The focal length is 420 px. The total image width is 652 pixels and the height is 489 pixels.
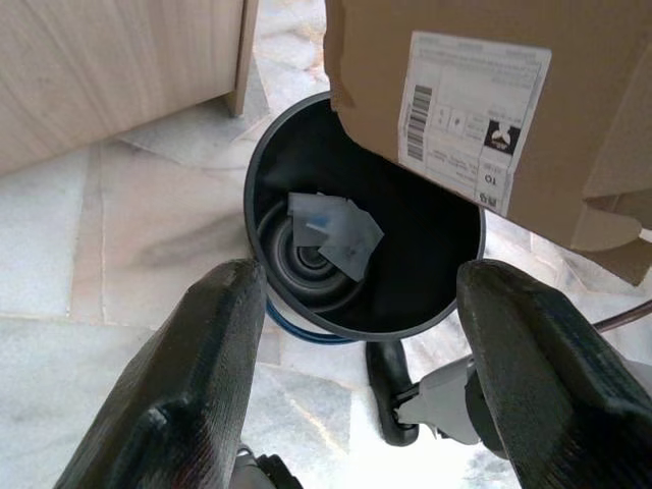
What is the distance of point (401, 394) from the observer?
636 mm

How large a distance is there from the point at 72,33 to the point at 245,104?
37.1 cm

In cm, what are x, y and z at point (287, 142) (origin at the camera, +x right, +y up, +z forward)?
(-5.2, 12.8, 50.5)

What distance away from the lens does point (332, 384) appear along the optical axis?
67.9cm

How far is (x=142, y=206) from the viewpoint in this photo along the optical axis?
658mm

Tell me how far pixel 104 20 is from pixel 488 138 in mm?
369

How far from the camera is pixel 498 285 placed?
0.266 ft

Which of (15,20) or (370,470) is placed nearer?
(15,20)

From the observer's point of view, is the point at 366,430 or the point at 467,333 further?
the point at 366,430

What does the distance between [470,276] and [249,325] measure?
0.05 m

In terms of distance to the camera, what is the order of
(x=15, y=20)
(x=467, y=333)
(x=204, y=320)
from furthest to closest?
(x=15, y=20) > (x=467, y=333) > (x=204, y=320)

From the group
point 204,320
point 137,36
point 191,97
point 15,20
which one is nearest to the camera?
point 204,320

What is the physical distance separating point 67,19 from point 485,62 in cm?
36.1

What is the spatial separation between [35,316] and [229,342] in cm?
66.3

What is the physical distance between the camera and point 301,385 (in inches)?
26.16

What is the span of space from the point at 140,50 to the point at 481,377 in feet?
1.61

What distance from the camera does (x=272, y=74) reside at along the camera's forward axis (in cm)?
75.6

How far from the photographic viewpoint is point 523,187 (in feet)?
0.73

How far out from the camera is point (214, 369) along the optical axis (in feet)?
0.20

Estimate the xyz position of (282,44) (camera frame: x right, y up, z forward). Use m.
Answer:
(-0.090, 0.381, 0.775)

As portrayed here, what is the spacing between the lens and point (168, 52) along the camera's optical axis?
47.5 cm

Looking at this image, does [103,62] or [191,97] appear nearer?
[103,62]

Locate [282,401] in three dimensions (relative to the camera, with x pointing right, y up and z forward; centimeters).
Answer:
(-7.5, -24.5, 65.2)
